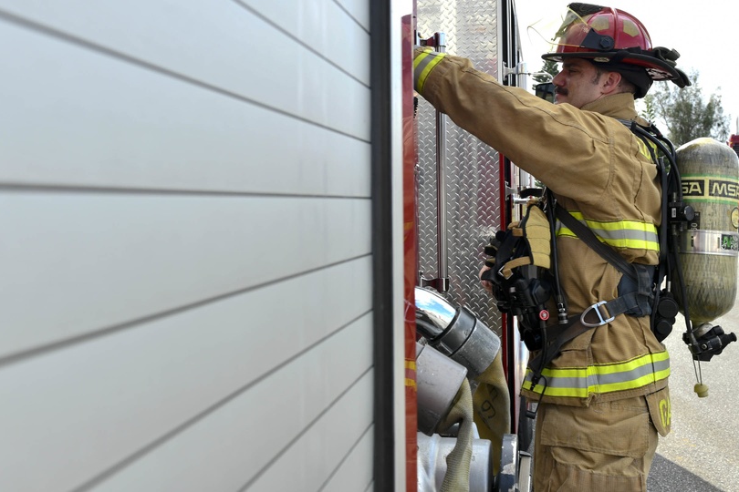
farther from camera: the diamond plate panel at (460, 156) than the scba cylinder?
yes

How much farther from the viewer is the spot at pixel (707, 318) than the spot at pixel (184, 169)? Answer in a sentence.
The additional distance from the camera to the spot at pixel (707, 318), beyond the spot at pixel (184, 169), is 1.22 m.

How far away from the viewer does the yellow reflective stripe at (603, 376) sit? Answer in a sentence.
From where the picture was taken, the yellow reflective stripe at (603, 376) is about 2.24 m away.

Measure the straight-line distance from the diamond plate panel at (460, 156) to the yellow reflective stripe at (603, 376). Answer in a sentence.
The distance of the diamond plate panel at (460, 156) from the yellow reflective stripe at (603, 376) is about 1.02 m.

Work out how far the spot at pixel (379, 46) is from the camera's viewpoint. Answer in a sentence.
The spot at pixel (379, 46) lies at roughly 1.70 m from the camera.

Is the spot at pixel (136, 67) in excess of 2 m from the lens?
no

Estimate the real-world distance between the spot at pixel (707, 318) and the scba cylinder at (710, 229). Answer in a sentence.
The distance separating the spot at pixel (707, 318) and the scba cylinder at (710, 229) is roughly 0.25 m.

